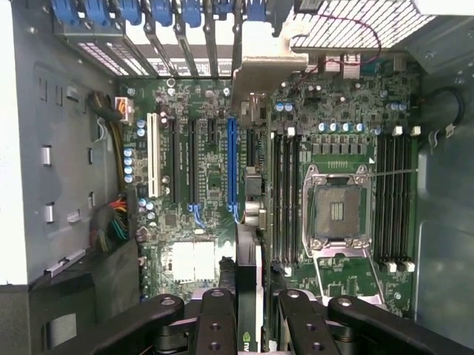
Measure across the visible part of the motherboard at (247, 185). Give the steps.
Physical span ≈ 31.4 cm
Endpoints: (127, 184), (415, 188)
Span in pixels = √((415 − 127)² + (188 − 184)²) = 288 px
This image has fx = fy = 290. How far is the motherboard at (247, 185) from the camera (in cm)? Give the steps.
Distance = focal length × physical span ÷ span in pixels = 290 × 31.4 ÷ 288 = 31.6 cm
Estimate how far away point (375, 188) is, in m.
0.319
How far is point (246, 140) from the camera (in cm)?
30.9
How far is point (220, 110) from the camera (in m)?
0.308
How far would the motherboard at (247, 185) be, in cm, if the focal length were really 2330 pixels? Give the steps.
Distance = focal length × physical span ÷ span in pixels = 2330 × 31.4 ÷ 288 = 254.0 cm
